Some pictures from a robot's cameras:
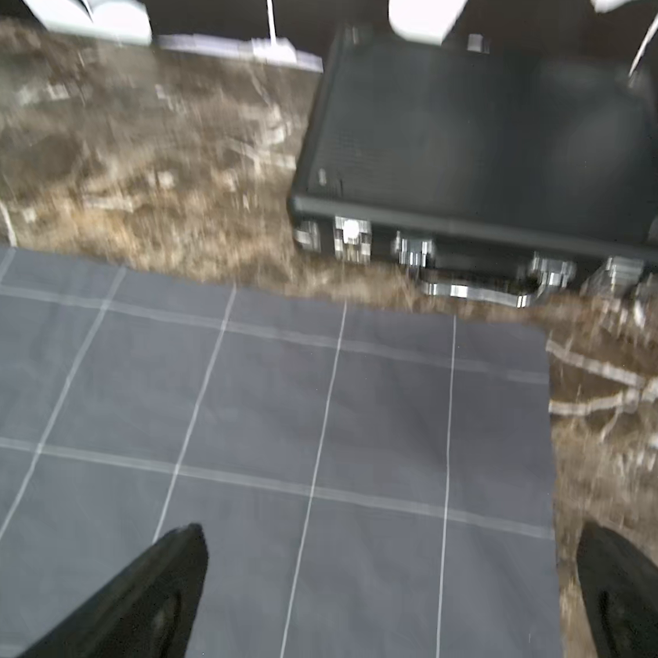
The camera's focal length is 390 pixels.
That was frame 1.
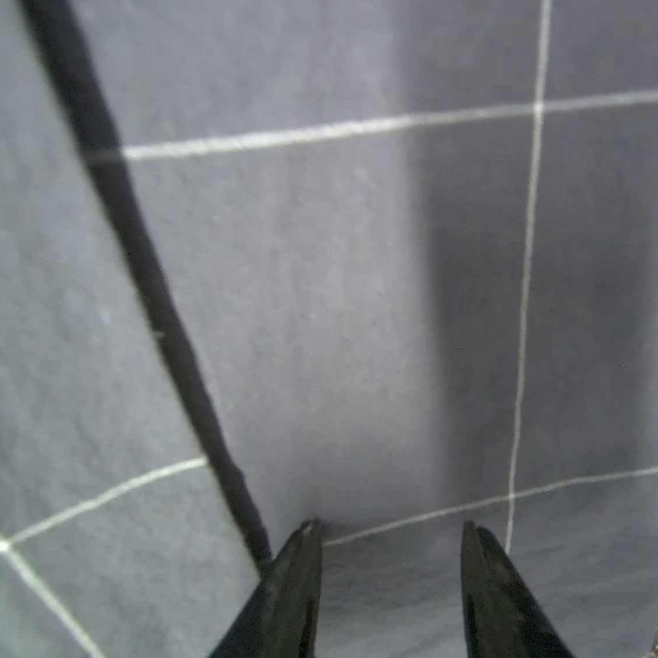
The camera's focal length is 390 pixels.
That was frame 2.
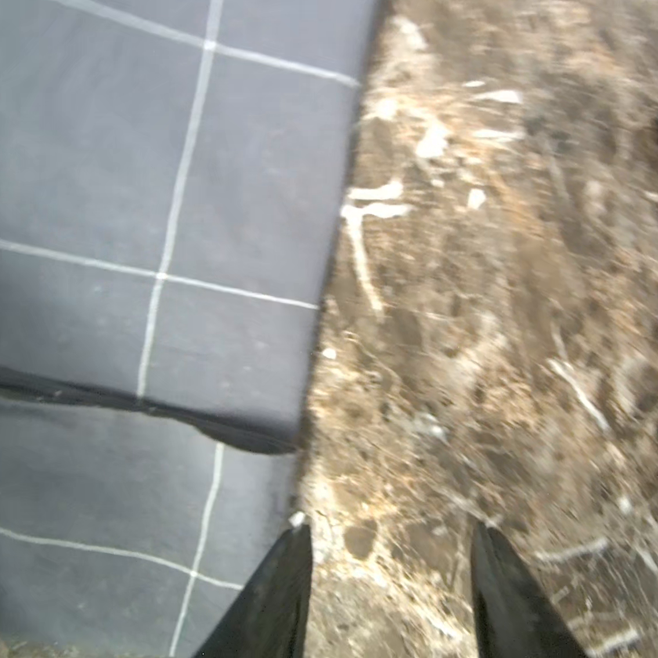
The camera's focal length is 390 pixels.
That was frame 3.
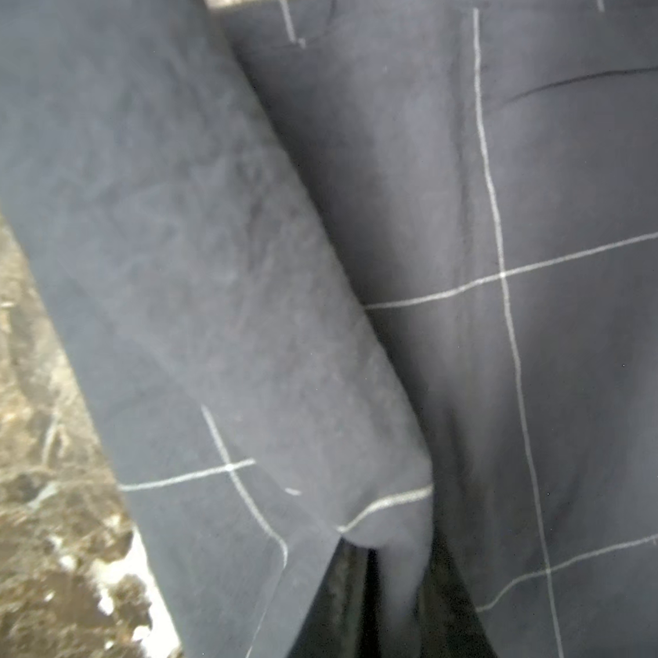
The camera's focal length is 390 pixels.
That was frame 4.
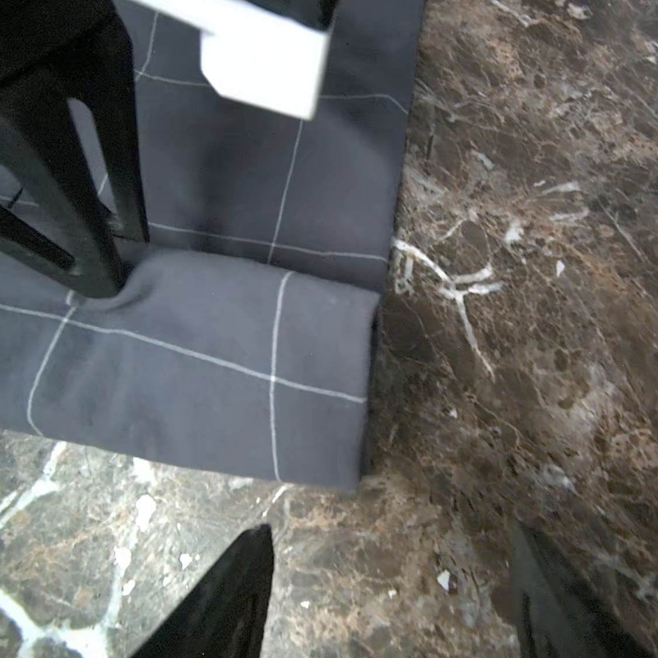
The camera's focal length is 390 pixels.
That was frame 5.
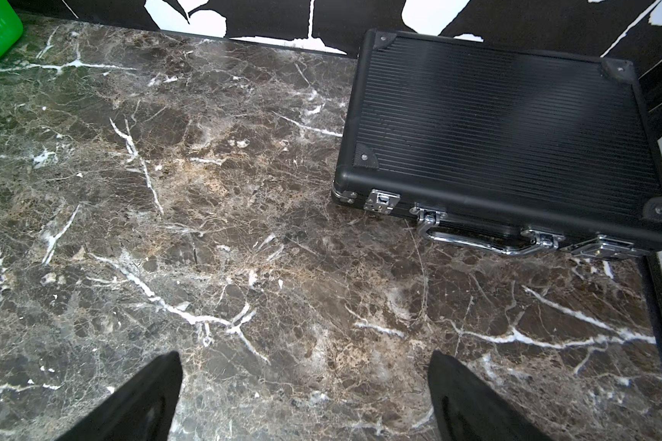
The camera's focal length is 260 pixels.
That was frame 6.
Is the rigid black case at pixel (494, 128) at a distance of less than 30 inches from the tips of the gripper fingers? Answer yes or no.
Yes
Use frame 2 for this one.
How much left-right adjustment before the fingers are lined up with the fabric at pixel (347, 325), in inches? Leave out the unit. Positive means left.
0.3
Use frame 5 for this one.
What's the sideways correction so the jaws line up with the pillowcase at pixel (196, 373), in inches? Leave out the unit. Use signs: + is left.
3.2
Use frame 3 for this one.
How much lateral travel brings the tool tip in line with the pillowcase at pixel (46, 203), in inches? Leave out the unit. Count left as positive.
5.0
